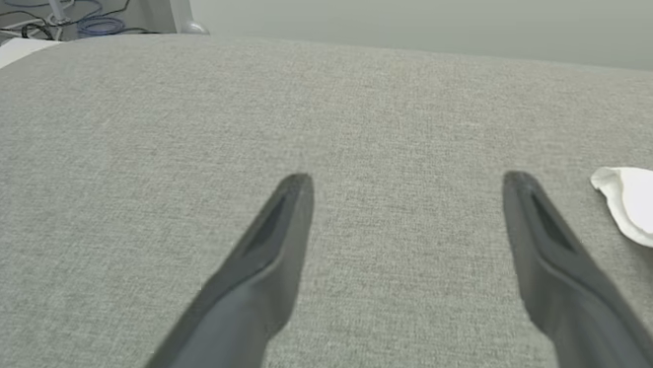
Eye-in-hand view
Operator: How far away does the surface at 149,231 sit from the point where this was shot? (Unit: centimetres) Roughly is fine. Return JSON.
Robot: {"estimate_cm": 24}
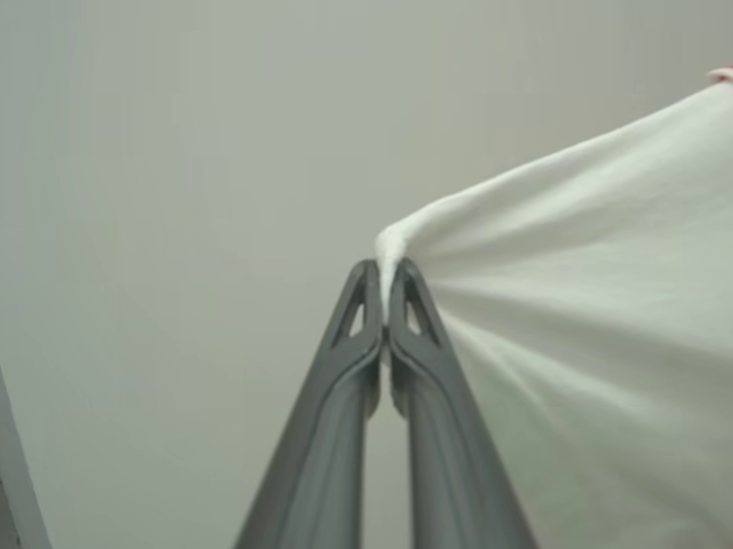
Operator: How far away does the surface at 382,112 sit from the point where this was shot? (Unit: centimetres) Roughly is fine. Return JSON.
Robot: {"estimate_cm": 33}
